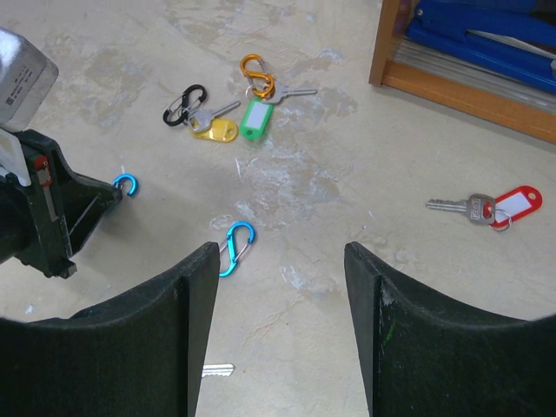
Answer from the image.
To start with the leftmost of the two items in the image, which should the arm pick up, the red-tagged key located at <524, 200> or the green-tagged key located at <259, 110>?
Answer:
the green-tagged key
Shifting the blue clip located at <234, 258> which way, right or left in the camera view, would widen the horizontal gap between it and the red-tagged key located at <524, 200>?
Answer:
left
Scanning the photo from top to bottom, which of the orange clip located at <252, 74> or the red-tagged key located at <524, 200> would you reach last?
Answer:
the red-tagged key
